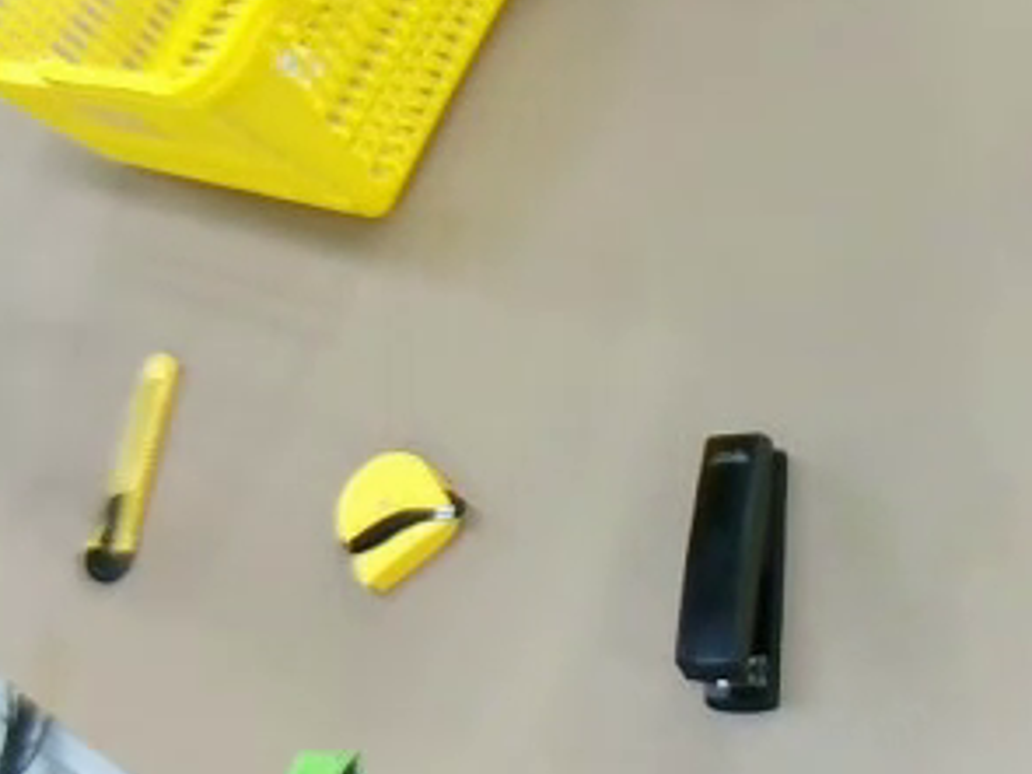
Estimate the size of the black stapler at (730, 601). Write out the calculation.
Real size ≈ 11.8 cm
Edge pixels: (726, 709), (737, 436)
Size in the image = √((737 − 726)² + (709 − 436)²) = 273 px
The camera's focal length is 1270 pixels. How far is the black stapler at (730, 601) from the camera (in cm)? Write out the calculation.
Distance = focal length × real size ÷ size in the image = 1270 × 11.8 ÷ 273 = 54.9 cm
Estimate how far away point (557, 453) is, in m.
0.626
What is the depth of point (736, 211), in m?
0.645
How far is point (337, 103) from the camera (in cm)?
65.8
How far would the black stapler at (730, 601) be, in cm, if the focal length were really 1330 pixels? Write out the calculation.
Distance = focal length × real size ÷ size in the image = 1330 × 11.8 ÷ 273 = 57.5 cm
